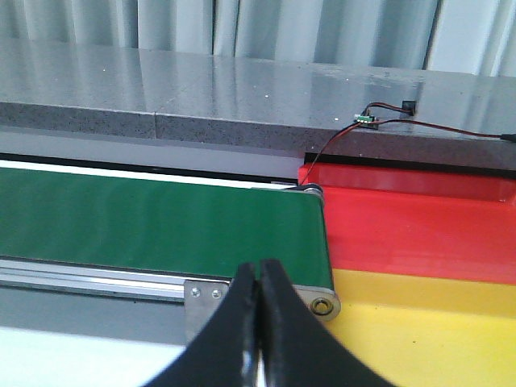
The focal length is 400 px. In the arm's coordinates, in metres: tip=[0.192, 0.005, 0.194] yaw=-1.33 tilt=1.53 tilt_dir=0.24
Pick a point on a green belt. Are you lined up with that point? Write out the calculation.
Green belt: pixel (154, 226)
Where the gripper would land if lowered straight down: below the picture
Gap right in the picture: about -0.091 m
Gap up in the picture: about 0.213 m
Picture right, in the arm's axes = (cos(yaw), sin(yaw)) = (cos(-1.33), sin(-1.33)) = (0.238, -0.971)
Picture up, in the arm's axes = (-sin(yaw), cos(yaw)) = (0.971, 0.238)
Move = gap right * picture right + gap up * picture up = -0.091 * (0.238, -0.971) + 0.213 * (0.971, 0.238) = (0.185, 0.139) m
Goal = tip + move = (0.192, 0.005) + (0.185, 0.139) = (0.377, 0.144) m
Length of the move = sqrt(0.185^2 + 0.139^2) = 0.231 m
Lined up (within 0.02 m)? 0.231 >= 0.02, so no
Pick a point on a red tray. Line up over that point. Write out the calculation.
Red tray: pixel (419, 229)
Where the gripper would land if lowered straight down: below the picture
Gap right in the picture: about 0.205 m
Gap up in the picture: about 0.344 m
Picture right, in the arm's axes = (cos(yaw), sin(yaw)) = (cos(-1.33), sin(-1.33)) = (0.238, -0.971)
Picture up, in the arm's axes = (-sin(yaw), cos(yaw)) = (0.971, 0.238)
Move = gap right * picture right + gap up * picture up = 0.205 * (0.238, -0.971) + 0.344 * (0.971, 0.238) = (0.383, -0.117) m
Goal = tip + move = (0.192, 0.005) + (0.383, -0.117) = (0.575, -0.112) m
Length of the move = sqrt(0.383^2 + (-0.117)^2) = 0.400 m
Lined up to begin with (within 0.02 m)? 0.400 >= 0.02, so no
